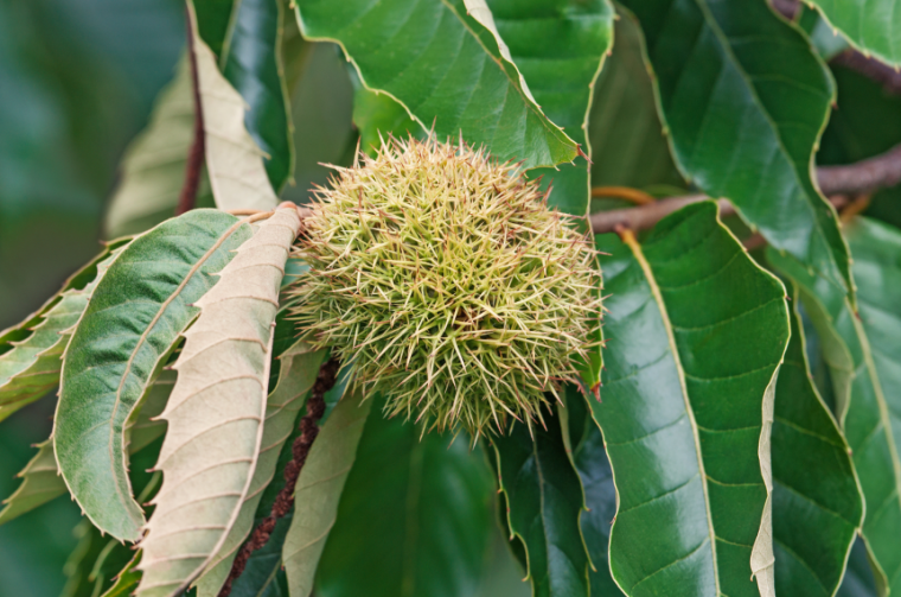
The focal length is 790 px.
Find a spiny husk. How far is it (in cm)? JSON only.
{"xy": [447, 284], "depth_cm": 14.9}
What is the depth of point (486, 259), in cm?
15.1
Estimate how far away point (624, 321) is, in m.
0.194
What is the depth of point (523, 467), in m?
0.186
